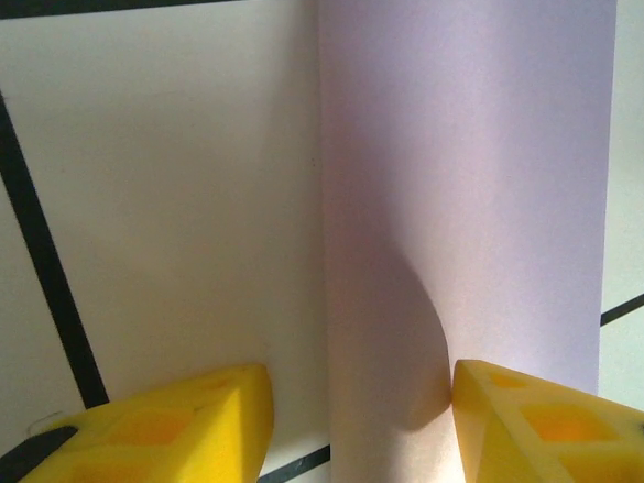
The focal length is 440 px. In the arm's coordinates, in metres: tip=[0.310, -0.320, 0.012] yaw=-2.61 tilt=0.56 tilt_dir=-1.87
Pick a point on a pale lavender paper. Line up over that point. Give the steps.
Pale lavender paper: pixel (466, 64)
Spot straight below the gripper: (355, 378)
Gap right in the picture ~ 0.031 m
Gap up in the picture ~ 0.070 m
Picture right, in the arm's axes = (cos(yaw), sin(yaw)) = (cos(-2.61), sin(-2.61)) = (-0.862, -0.507)
Picture up, in the arm's axes = (-sin(yaw), cos(yaw)) = (0.507, -0.862)
Move = gap right * picture right + gap up * picture up = 0.031 * (-0.862, -0.507) + 0.070 * (0.507, -0.862) = (0.009, -0.076) m
Target = tip + move = (0.310, -0.320) + (0.009, -0.076) = (0.319, -0.396) m
Length of the move = sqrt(0.009**2 + (-0.076)**2) = 0.077 m
Lined up before the move (within 0.02 m)? 0.077 >= 0.02, so no
